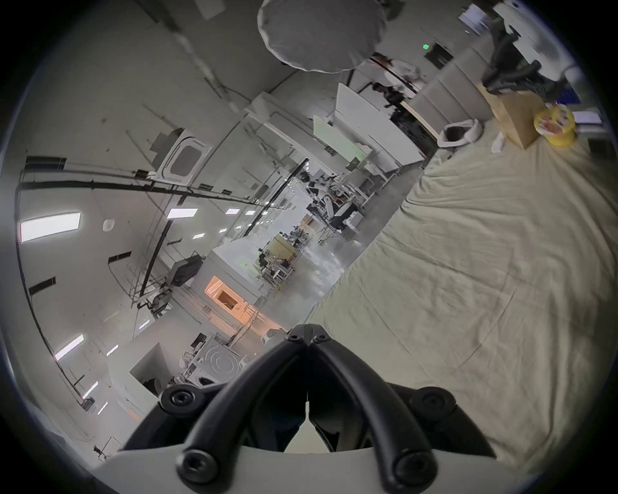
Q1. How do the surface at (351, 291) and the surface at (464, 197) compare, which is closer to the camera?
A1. surface at (464, 197)

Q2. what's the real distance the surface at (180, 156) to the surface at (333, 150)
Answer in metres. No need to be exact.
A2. 4.4

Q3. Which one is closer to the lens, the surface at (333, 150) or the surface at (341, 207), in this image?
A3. surface at (341, 207)

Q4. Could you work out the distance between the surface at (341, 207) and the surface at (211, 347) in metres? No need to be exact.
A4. 3.6

